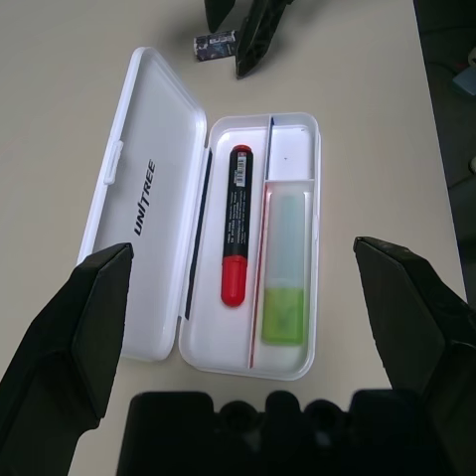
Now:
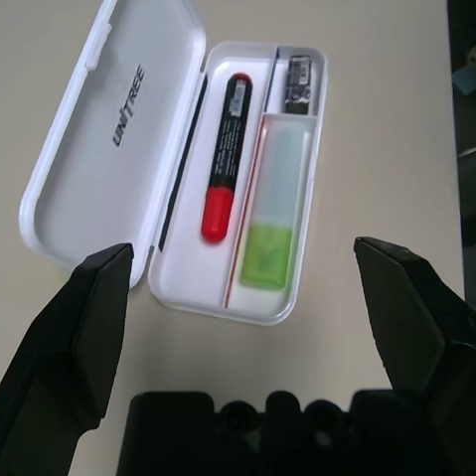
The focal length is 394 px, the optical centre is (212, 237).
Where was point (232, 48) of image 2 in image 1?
[230, 121]
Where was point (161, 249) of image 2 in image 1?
[187, 318]
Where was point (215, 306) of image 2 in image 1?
[241, 367]
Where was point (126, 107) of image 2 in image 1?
[143, 199]
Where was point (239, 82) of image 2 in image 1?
[240, 155]
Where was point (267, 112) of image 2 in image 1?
[269, 179]
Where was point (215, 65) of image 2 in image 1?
[217, 138]
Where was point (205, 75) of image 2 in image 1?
[209, 150]
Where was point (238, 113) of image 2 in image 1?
[242, 184]
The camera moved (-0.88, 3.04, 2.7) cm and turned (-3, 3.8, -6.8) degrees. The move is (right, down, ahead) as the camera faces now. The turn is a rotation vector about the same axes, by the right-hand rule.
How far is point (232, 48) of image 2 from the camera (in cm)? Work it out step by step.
Same point in image 1: (230, 121)
Lens distortion: small
Corrected for the turn = (230, 121) rotated by (3, -3.8, 6.8) degrees = (219, 100)
Parallax in y = 100 − 48 = 52 px
Pixels from centre = 100 − 237 = -137 px
Depth = (focal length × move down − pixels from centre × move ahead) / parallax = (394 × 3.04 − (-137) × 2.7) / 52 = (1197.76 − (-369.9)) / 52 = 1567.66 / 52 = 30.1 cm
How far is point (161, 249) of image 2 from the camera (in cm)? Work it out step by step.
Same point in image 1: (187, 318)
Lens distortion: small
Corrected for the turn = (187, 318) rotated by (3, -3.8, 6.8) degrees = (153, 292)
Parallax in y = 292 − 249 = 43 px
Pixels from centre = 292 − 237 = 55 px
Depth = (focal length × move down − pixels from centre × move ahead) / parallax = (394 × 3.04 − 55 × 2.7) / 43 = (1197.76 − 148.5) / 43 = 1049.26 / 43 = 24.4 cm
